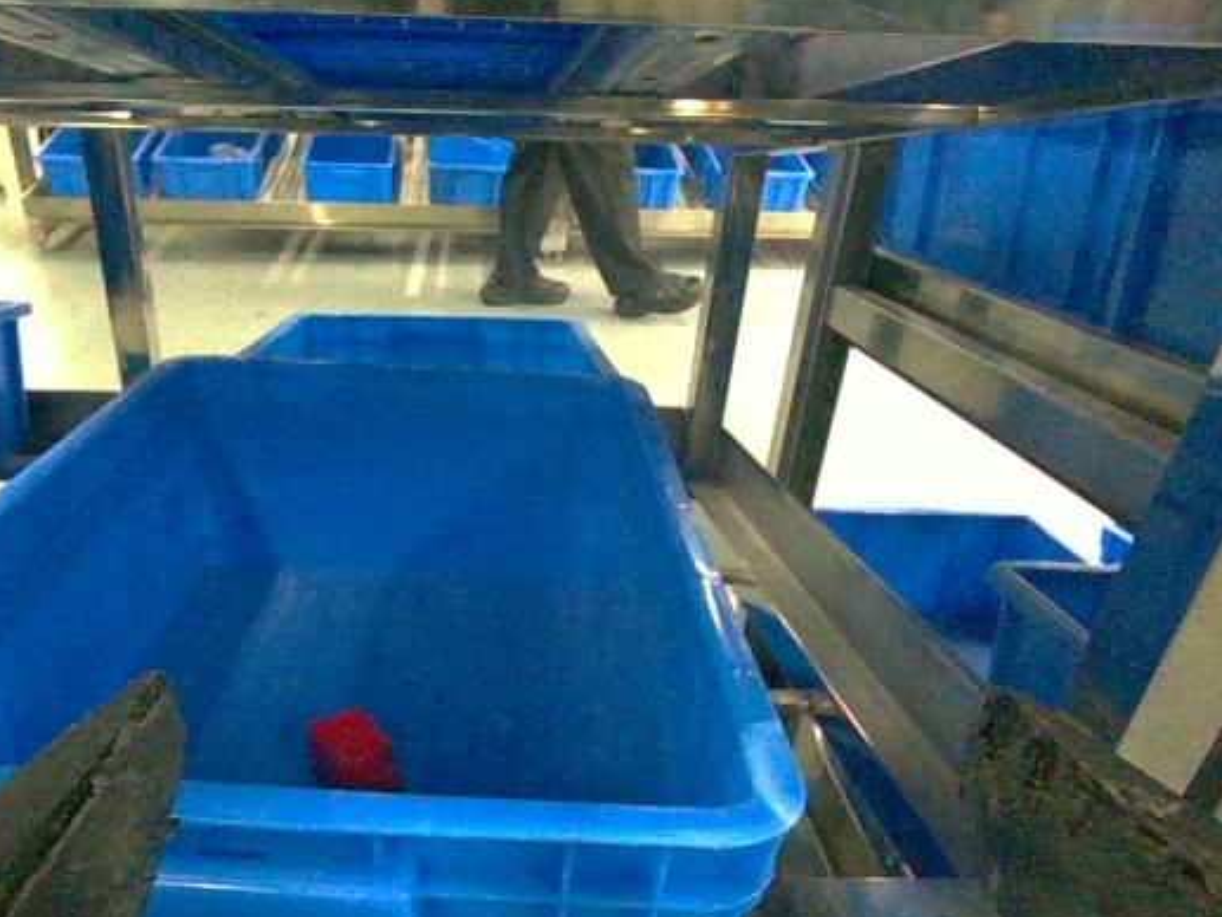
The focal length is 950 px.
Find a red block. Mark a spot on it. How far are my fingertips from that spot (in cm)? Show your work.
Where the fingertips would meet: pixel (564, 716), depth ~ 10.1 cm
Red block: pixel (355, 748), depth ~ 48.7 cm
Ahead = object depth - fingertip depth = 48.7 - 10.1 = 38.6 cm
Right of the fingertips ~ -7.3 cm
Down from the fingertips ~ 10.4 cm
Straight-line distance = sqrt(ahead**2 + right**2 + down**2) = sqrt(38.6**2 + (-7.3)**2 + 10.4**2) = 40.6 cm
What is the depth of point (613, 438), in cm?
64.9
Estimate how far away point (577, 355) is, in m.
0.975
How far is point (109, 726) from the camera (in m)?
0.087
